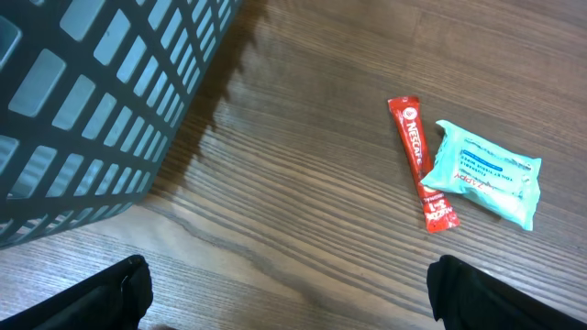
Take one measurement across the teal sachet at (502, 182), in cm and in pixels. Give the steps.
Real span: about 11.6 cm
Endpoints: (435, 155), (539, 197)
Apparent span = sqrt((539 - 435)^2 + (197 - 155)^2) = 112 px
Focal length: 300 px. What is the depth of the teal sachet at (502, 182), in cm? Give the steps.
Distance from the camera = focal length * real span / apparent span = 300 * 11.6 / 112 = 31.1 cm
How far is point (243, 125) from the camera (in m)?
0.330
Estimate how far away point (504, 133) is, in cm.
34.7
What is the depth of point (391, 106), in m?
0.340
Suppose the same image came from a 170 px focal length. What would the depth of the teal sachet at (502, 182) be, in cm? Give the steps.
Distance from the camera = focal length * real span / apparent span = 170 * 11.6 / 112 = 17.6 cm
